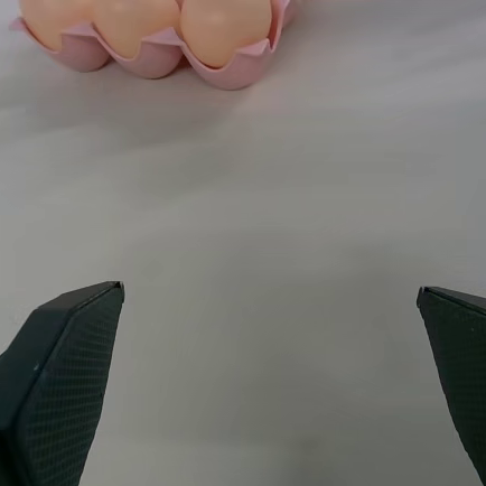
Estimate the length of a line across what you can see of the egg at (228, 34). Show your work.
Real span ≈ 3.8 cm
Endpoints: (183, 34), (268, 34)
Span in pixels = 268 − 183 = 85 px
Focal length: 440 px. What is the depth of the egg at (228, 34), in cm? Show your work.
Depth = focal length × real span ÷ span in pixels = 440 × 3.8 ÷ 85 = 19.7 cm
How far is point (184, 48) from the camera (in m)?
0.201
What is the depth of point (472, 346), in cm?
8.0
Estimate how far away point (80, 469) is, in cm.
7.5
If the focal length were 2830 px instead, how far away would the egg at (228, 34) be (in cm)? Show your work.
Depth = focal length × real span ÷ span in pixels = 2830 × 3.8 ÷ 85 = 126.5 cm
